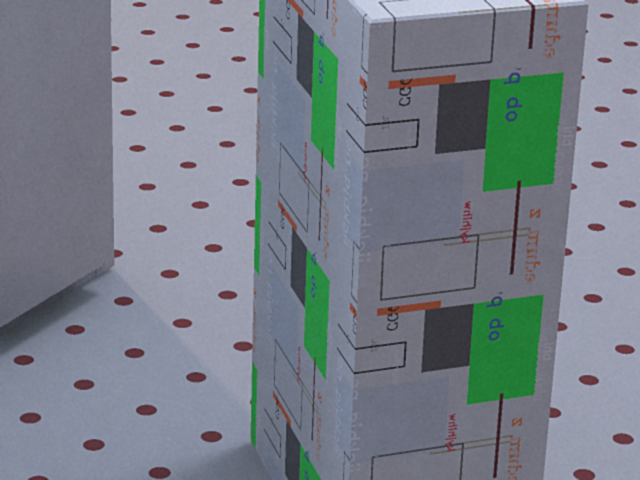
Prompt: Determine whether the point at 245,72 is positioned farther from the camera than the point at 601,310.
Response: Yep.

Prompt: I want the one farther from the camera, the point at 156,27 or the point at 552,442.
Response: The point at 156,27.

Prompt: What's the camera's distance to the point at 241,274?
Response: 797 millimetres.

